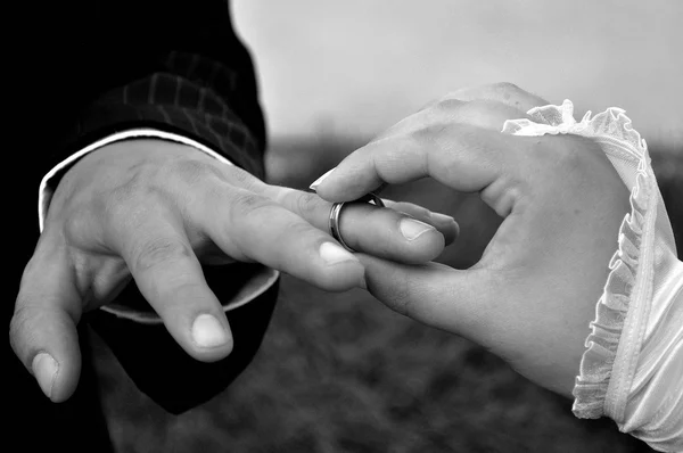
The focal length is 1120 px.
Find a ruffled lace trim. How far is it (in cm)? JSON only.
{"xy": [628, 239], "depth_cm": 41.2}
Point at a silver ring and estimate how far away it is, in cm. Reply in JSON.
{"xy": [338, 213], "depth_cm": 42.9}
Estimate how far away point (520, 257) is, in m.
0.401
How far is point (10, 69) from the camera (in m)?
0.516
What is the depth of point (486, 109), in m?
0.427
